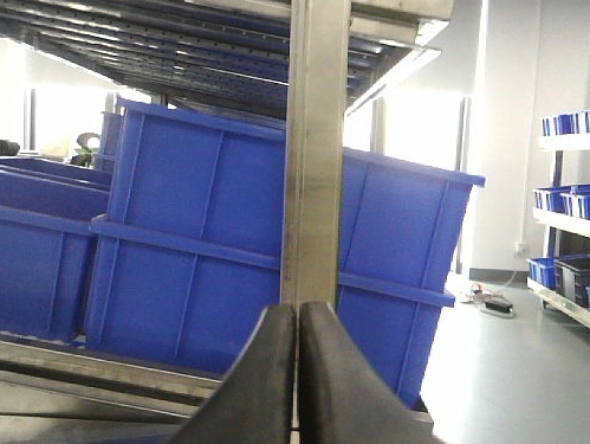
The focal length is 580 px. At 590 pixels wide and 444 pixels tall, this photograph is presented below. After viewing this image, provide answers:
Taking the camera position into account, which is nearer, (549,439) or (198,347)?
(198,347)

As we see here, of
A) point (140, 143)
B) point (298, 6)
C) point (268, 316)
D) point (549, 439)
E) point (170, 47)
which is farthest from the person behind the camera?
point (549, 439)

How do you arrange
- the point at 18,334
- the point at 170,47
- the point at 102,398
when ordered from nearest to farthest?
the point at 102,398
the point at 18,334
the point at 170,47

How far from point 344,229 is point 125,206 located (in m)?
0.279

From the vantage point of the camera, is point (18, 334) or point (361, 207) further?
point (18, 334)

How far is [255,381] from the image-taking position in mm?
86

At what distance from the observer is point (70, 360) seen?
2.347 ft

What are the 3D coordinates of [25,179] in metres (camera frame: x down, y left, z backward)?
(-0.079, 0.496, -1.078)

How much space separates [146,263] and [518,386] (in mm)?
2794

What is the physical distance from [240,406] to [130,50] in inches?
48.37

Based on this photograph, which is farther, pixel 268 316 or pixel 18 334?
pixel 18 334

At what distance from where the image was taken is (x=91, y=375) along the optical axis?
28.27 inches

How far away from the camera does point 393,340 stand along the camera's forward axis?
0.758m

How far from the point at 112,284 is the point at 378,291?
340 millimetres

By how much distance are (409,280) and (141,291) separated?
34.5cm

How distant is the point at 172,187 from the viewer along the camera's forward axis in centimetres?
74.1

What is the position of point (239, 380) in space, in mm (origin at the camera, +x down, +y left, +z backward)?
(23, 8, -87)

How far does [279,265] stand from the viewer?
0.735 m

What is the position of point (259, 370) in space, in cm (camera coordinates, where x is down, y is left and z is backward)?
(2.2, 0.5, -9.0)

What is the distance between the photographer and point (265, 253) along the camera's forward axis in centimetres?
74.7

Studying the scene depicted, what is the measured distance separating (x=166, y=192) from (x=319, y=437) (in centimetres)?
69.0

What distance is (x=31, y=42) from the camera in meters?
1.279

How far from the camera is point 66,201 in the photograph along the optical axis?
108.3 centimetres
